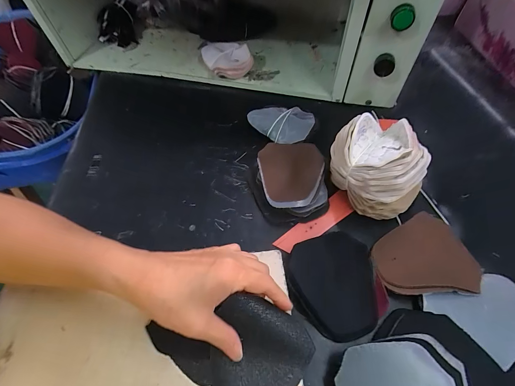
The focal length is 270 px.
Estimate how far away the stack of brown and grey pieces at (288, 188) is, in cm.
36.8
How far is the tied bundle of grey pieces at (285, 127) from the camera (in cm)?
41.9
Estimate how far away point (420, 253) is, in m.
0.30
